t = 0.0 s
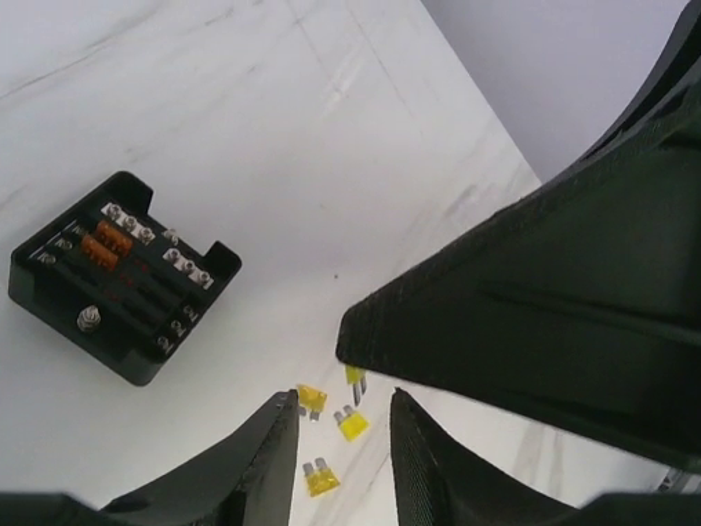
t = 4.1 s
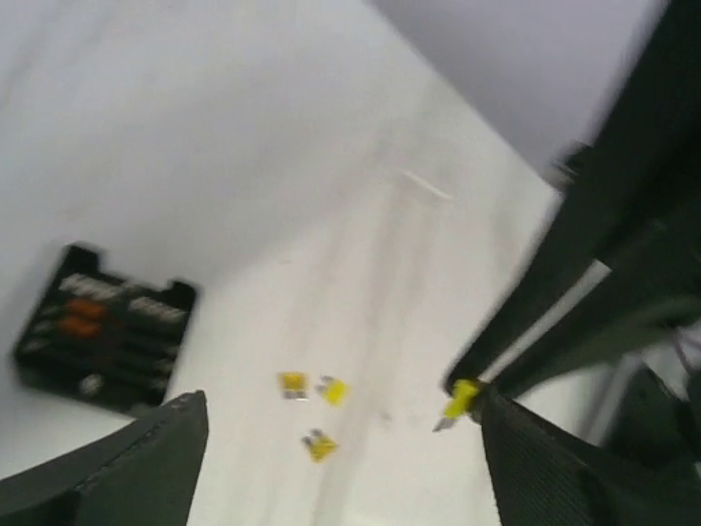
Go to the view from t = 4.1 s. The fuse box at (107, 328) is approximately 84 millimeters in width.
